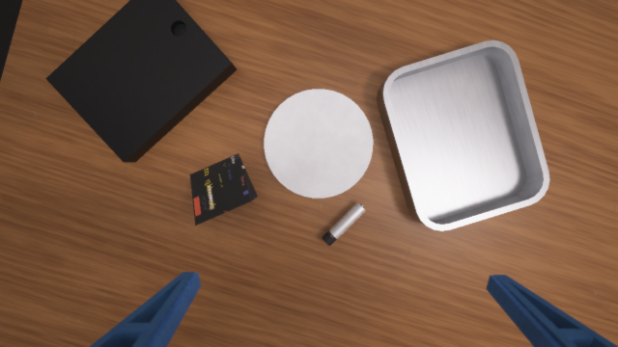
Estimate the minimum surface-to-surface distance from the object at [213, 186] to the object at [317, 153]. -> 0.02 m
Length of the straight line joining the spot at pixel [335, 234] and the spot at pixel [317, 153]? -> 0.07 m
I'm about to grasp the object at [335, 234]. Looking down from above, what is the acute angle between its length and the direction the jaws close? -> 45 deg
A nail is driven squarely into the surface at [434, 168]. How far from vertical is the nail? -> 0 deg
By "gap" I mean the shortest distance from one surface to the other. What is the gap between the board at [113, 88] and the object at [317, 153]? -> 0.05 m
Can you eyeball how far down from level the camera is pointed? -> 88 deg
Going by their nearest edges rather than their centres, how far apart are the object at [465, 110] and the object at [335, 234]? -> 0.04 m
